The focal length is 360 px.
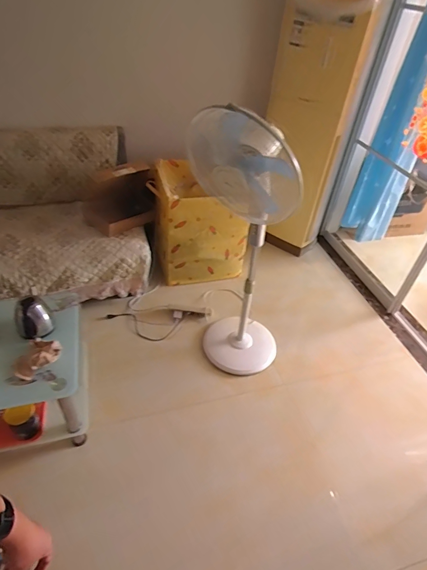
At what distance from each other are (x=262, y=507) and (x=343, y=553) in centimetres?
32.2

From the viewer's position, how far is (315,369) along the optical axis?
1.953m

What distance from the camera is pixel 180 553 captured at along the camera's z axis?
1191 millimetres

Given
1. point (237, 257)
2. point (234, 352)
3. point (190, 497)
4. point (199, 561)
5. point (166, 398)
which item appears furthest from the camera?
point (237, 257)

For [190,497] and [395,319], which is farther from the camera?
[395,319]

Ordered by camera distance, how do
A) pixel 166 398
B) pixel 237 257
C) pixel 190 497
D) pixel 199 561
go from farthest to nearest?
pixel 237 257 → pixel 166 398 → pixel 190 497 → pixel 199 561

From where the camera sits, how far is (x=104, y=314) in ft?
6.440

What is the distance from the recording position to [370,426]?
1.799m

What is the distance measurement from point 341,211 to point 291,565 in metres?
2.143

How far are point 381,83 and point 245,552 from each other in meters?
2.427

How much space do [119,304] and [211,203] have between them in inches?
29.76

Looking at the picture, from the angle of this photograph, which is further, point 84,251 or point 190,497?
point 84,251

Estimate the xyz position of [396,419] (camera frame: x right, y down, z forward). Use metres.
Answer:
(0.925, 0.678, 1.819)

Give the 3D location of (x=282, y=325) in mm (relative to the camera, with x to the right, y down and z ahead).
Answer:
(413, 241, 2145)

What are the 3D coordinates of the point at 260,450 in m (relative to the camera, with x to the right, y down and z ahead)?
(0.196, 0.691, 1.508)

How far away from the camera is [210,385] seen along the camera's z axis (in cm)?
170.2

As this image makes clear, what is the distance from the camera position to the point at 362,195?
7.532ft

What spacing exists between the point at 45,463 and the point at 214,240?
1.322 meters

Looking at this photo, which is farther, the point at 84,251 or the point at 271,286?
the point at 271,286

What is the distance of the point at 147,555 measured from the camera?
3.837ft

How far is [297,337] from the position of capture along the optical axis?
6.912 feet

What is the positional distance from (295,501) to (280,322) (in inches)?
38.21

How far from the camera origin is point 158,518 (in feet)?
4.090
